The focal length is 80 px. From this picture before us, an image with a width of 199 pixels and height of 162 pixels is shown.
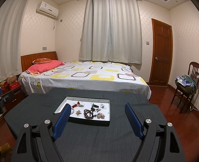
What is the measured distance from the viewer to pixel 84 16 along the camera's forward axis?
1.776m

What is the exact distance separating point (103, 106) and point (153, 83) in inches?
90.18

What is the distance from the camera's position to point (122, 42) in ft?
6.095

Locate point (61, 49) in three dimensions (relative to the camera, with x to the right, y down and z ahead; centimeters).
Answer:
(-116.8, -97.2, 221.2)

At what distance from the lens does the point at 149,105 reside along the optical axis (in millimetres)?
517

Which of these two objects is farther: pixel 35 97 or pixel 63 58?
pixel 63 58

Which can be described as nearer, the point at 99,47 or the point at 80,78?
the point at 80,78

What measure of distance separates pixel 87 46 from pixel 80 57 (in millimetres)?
371

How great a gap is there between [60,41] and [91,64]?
4.590 feet

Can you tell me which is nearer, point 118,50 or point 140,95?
point 140,95

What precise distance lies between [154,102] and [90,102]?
1485 millimetres

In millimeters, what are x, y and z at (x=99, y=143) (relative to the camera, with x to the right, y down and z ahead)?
(2, 267, 284)

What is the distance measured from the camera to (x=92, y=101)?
1.906 feet

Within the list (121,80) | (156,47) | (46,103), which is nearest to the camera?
(46,103)

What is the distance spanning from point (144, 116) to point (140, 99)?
8.52 inches

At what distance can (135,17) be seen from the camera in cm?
157.8

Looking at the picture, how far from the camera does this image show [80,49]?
215.8 centimetres

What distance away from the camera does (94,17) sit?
1.711m

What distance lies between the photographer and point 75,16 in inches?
71.87

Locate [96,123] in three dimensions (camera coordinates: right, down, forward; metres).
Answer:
(-0.014, 0.216, 0.384)

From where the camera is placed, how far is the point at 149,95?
2.445 feet

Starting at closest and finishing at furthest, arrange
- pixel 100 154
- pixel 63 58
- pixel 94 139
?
pixel 100 154, pixel 94 139, pixel 63 58

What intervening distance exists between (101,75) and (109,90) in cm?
22.7
